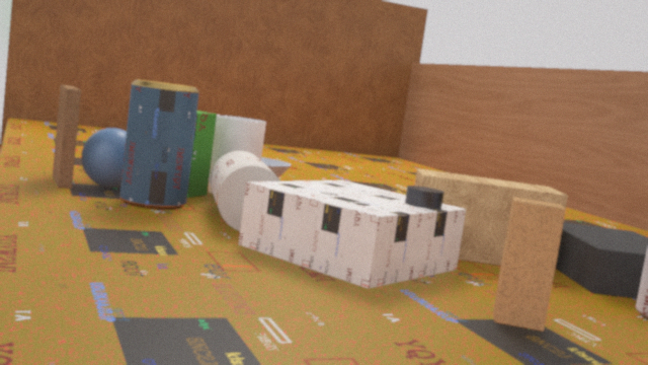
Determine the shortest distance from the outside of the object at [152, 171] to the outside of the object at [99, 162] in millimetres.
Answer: 24 millimeters.
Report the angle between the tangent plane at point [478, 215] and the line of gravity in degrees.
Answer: 0 deg.
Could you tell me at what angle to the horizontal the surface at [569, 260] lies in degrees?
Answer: 90 deg.
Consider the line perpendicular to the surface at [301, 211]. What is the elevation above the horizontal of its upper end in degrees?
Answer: 0 deg.
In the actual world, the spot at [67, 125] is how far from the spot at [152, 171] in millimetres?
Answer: 119 millimeters.
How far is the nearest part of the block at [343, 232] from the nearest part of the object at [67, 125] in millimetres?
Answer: 247 millimeters.
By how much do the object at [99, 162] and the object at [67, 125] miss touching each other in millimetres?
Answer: 10 millimeters.
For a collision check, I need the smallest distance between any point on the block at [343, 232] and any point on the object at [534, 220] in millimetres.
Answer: 82 millimeters.
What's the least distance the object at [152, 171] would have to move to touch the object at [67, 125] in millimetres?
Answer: 60 millimeters.
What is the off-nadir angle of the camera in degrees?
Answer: 83 deg.
